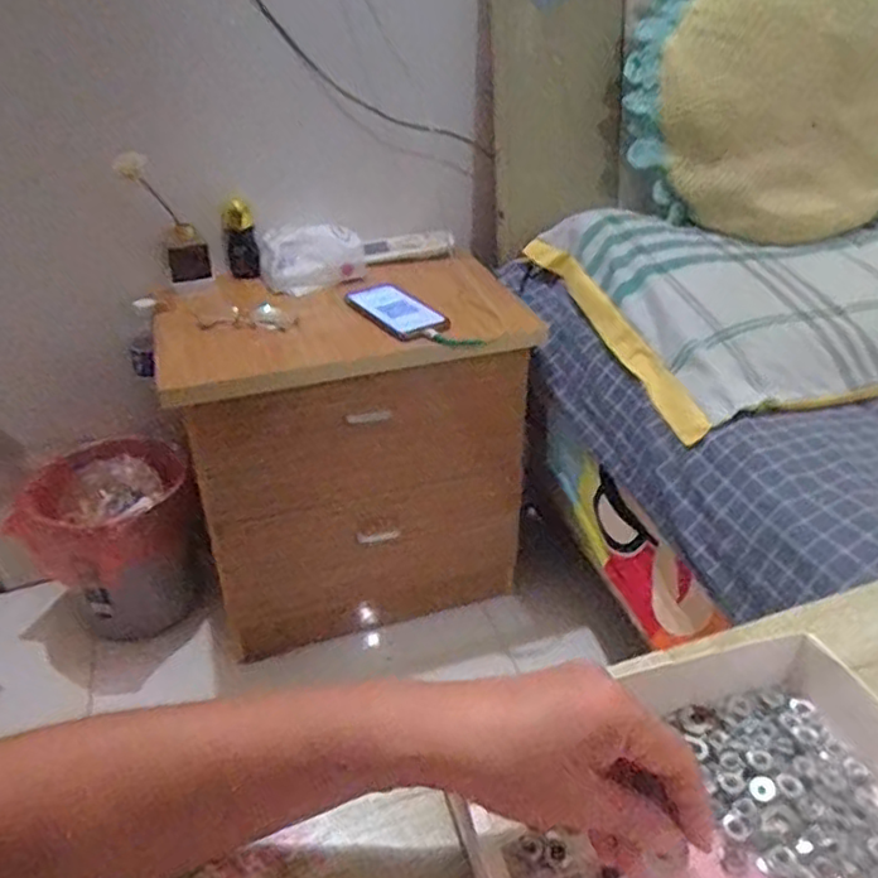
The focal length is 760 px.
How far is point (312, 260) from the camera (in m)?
0.973
